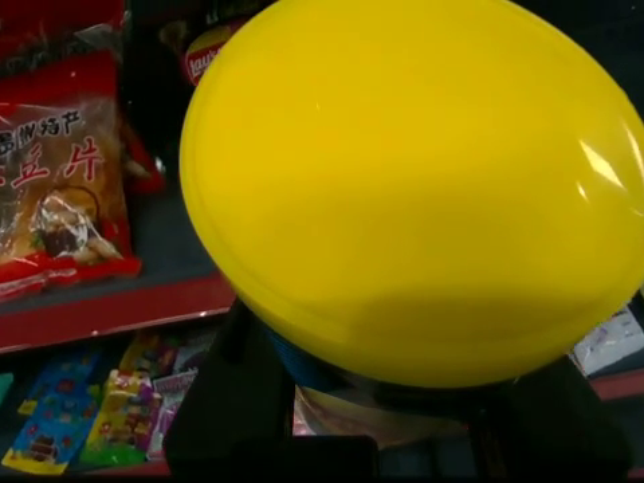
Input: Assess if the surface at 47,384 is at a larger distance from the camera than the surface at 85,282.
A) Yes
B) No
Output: A) Yes
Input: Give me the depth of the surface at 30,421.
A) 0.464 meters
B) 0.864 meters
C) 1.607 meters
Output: B) 0.864 meters
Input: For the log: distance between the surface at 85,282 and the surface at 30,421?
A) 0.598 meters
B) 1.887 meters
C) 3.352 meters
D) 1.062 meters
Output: A) 0.598 meters
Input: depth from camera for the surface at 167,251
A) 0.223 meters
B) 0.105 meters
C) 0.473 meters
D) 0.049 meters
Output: C) 0.473 meters
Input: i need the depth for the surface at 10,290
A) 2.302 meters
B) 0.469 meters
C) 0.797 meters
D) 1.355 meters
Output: B) 0.469 meters
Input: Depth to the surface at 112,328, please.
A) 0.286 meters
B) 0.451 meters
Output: B) 0.451 meters
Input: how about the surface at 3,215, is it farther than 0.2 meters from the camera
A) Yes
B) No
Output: A) Yes
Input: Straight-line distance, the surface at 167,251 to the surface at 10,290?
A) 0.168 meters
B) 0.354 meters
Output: A) 0.168 meters
